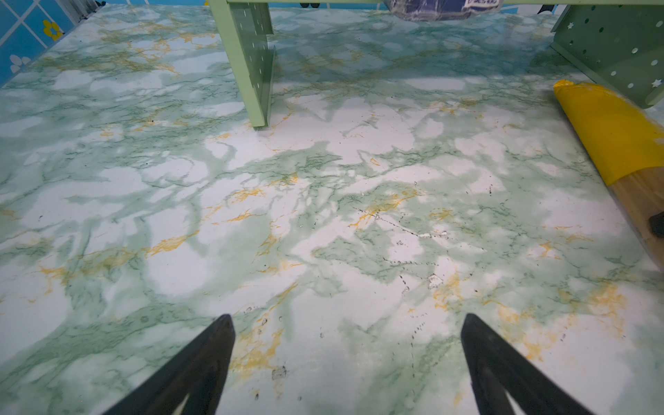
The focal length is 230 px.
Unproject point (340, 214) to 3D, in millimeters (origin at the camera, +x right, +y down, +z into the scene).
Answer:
(-5, 18, 208)

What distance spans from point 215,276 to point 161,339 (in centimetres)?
4.4

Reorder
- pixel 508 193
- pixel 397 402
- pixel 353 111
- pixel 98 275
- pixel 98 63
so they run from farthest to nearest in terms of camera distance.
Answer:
pixel 98 63 > pixel 353 111 > pixel 508 193 > pixel 98 275 > pixel 397 402

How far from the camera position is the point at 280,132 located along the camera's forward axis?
0.261m

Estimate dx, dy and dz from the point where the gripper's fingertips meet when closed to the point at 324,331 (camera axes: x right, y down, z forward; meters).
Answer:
(-0.014, 0.037, 0.063)

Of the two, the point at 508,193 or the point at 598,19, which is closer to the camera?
the point at 508,193

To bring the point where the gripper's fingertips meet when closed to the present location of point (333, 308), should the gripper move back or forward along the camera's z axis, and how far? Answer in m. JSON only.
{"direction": "forward", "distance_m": 0.071}

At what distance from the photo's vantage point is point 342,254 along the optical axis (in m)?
0.188

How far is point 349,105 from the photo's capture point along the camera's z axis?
0.963 feet

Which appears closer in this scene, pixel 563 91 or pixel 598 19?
pixel 563 91

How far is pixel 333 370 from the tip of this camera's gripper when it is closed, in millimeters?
75

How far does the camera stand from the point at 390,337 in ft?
0.516

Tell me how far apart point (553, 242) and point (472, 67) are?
0.272 m

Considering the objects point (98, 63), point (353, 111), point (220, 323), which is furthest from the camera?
point (98, 63)

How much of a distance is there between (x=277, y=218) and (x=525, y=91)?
37.1 cm

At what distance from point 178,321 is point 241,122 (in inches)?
7.53

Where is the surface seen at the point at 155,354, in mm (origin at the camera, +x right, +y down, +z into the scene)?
(-120, 95, 146)

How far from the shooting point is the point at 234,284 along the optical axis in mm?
171

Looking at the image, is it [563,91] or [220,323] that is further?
[563,91]

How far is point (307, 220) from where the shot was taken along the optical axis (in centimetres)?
20.3

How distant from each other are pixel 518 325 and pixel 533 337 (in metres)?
0.010

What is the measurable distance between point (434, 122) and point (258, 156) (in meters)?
0.206

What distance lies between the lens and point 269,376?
143mm

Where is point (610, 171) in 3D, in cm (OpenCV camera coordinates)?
(26.5, -1.9, 23.3)

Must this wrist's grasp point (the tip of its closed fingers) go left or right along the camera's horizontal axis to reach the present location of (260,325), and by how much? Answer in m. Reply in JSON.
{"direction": "left", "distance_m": 0.058}

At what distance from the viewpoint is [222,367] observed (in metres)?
0.089

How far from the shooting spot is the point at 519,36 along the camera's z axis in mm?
432
